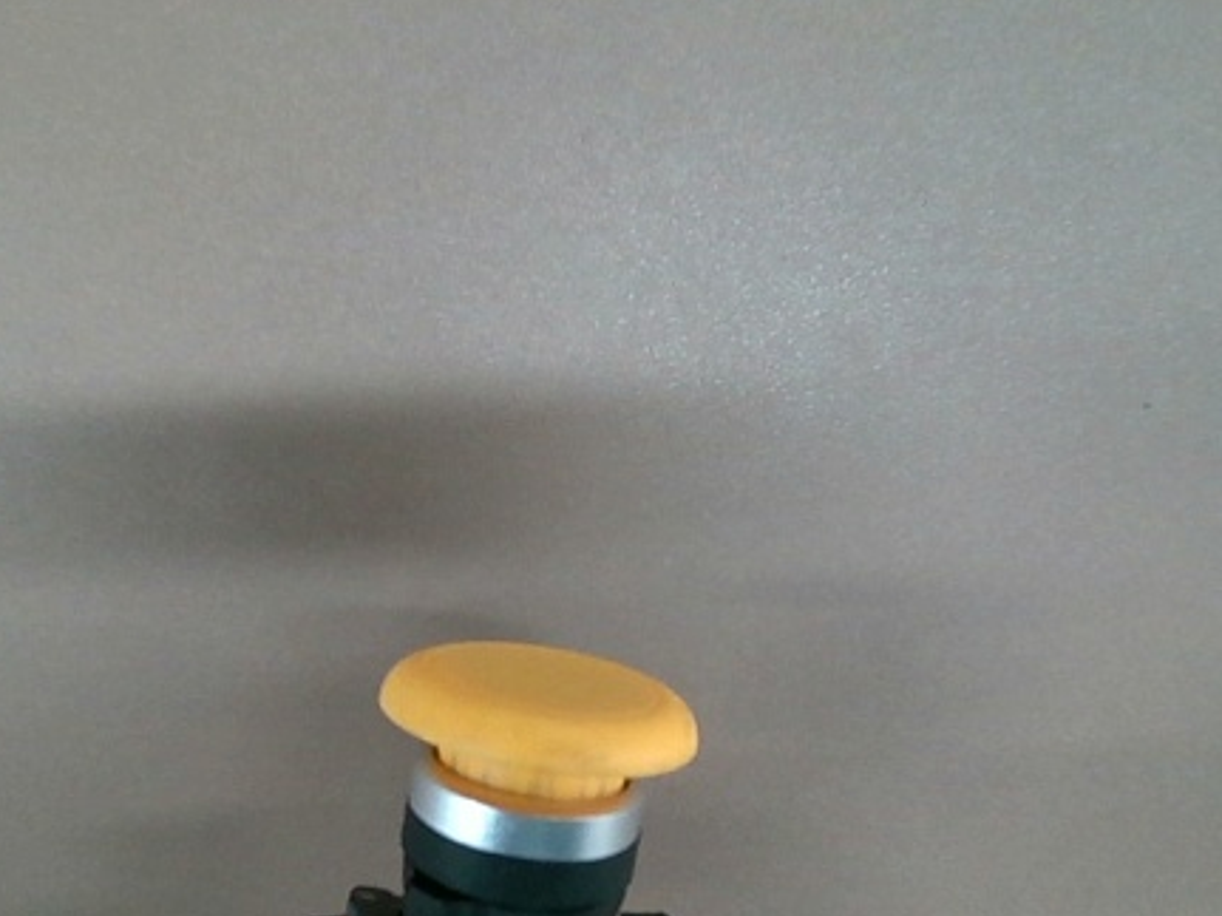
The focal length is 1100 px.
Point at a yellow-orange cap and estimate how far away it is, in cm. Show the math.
Position in the image: (554, 724)
Edges: (380, 698), (697, 744)
Size in pixels = √((697 - 380)² + (744 - 698)²) = 320 px
Actual size ≈ 3.9 cm
Distance from the camera = focal length × actual size / size in pixels = 1100 × 3.9 / 320 = 13.4 cm
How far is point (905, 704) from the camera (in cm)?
20.8
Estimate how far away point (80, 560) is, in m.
0.202
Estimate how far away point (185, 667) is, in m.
0.206
